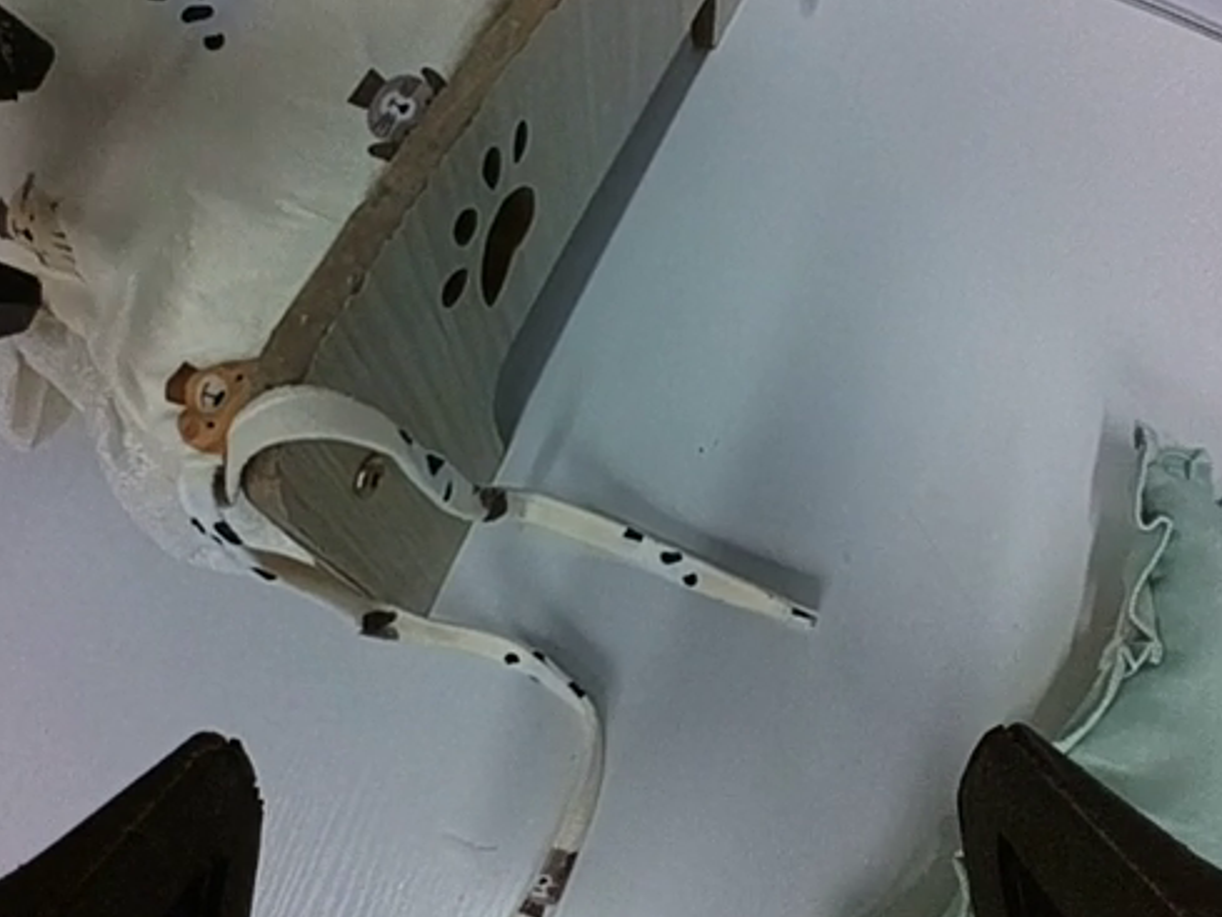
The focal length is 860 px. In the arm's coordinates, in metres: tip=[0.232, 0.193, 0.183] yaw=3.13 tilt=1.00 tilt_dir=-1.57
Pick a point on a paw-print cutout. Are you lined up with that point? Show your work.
Paw-print cutout: pixel (508, 243)
Going straight down, the gripper lands at: (627, 807)
Error right in the image ≈ -0.031 m
Error up in the image ≈ 0.157 m
Image right, in the arm's axes = (cos(yaw), sin(yaw)) = (cos(3.13), sin(3.13)) = (-1.000, 0.012)
Image up, in the arm's axes = (-sin(yaw), cos(yaw)) = (-0.012, -1.000)
Move = error right × image right + error up × image up = -0.031 × (-1.000, 0.012) + 0.157 × (-0.012, -1.000) = (0.029, -0.157) m
Target = tip + move = (0.232, 0.193) + (0.029, -0.157) = (0.261, 0.036) m
Distance to move = √(0.029² + (-0.157)²) = 0.160 m
Lined up (within 0.02 m)? 0.160 ≥ 0.02, so no
